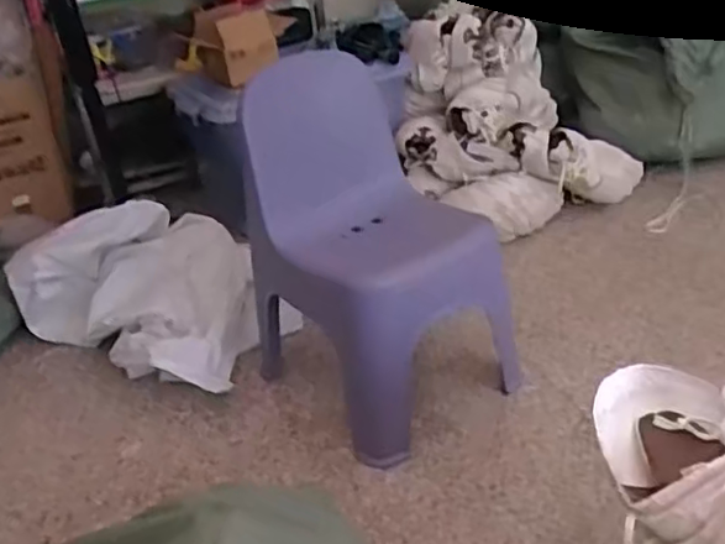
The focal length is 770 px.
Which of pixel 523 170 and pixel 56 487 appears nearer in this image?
pixel 56 487

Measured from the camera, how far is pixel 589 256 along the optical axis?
1.714 metres

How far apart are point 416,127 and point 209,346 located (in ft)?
2.694

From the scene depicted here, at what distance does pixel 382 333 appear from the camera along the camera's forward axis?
3.990ft

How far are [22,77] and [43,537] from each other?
105.6 cm

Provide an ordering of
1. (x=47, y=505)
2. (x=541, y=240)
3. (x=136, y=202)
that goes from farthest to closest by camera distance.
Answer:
(x=541, y=240), (x=136, y=202), (x=47, y=505)

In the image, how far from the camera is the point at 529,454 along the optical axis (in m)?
1.192

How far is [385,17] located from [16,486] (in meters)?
1.404

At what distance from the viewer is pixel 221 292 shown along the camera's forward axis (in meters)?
1.498

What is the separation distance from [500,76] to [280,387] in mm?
993

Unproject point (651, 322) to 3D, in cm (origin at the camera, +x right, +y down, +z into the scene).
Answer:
(56.4, 9.8, 149.1)

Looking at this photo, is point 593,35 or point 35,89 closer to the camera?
point 35,89

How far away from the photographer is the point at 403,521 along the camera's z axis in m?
1.112

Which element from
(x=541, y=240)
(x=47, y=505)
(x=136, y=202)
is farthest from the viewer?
(x=541, y=240)

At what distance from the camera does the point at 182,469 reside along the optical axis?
1.213 m

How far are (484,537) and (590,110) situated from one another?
1.295 meters

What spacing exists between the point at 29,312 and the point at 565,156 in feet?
3.971

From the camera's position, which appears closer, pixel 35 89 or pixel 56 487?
pixel 56 487

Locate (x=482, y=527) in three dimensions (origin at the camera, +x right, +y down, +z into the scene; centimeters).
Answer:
(17.1, 36.5, 109.3)

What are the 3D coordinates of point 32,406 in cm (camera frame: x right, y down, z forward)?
(-58.6, 23.8, 136.0)

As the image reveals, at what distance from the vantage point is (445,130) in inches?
73.44

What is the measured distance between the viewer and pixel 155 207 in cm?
159.4

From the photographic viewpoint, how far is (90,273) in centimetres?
152.1
